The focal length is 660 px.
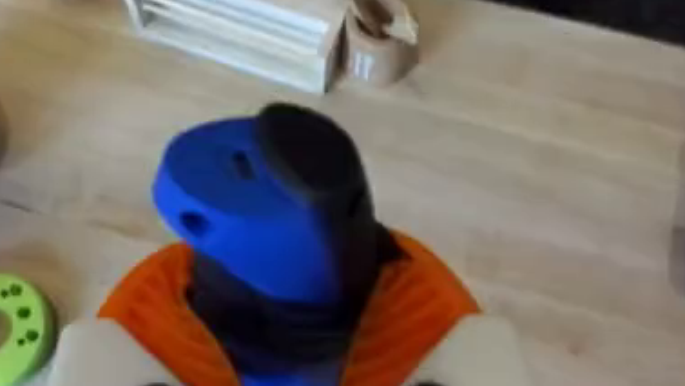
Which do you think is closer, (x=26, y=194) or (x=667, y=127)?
(x=26, y=194)

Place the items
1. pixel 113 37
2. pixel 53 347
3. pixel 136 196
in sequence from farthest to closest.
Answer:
pixel 113 37
pixel 136 196
pixel 53 347

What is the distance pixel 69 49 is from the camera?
622mm

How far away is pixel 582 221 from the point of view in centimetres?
59.6

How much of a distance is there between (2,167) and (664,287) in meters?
0.577

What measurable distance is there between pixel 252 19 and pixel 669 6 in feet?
4.681

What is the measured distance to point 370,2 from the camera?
1.973 ft

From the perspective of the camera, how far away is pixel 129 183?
569mm

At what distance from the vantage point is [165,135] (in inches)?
23.33

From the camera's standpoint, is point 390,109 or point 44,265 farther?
point 390,109

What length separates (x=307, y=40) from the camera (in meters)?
0.603

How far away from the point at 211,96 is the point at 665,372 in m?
0.450

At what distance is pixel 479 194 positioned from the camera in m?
0.598

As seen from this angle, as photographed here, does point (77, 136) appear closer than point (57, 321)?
No

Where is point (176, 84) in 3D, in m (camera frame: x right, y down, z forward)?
(-0.156, -0.102, 0.616)

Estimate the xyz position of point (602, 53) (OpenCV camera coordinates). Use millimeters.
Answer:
(247, -133, 673)

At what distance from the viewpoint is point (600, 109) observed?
0.646 meters

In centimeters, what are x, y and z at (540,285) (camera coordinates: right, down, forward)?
(16.4, 7.8, 56.8)

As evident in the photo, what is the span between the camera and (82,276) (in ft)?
1.739

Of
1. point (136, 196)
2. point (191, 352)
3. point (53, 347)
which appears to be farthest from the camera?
point (136, 196)

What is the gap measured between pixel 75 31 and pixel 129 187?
0.590 ft

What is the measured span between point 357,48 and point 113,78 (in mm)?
229

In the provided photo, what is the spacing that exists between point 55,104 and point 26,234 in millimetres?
130
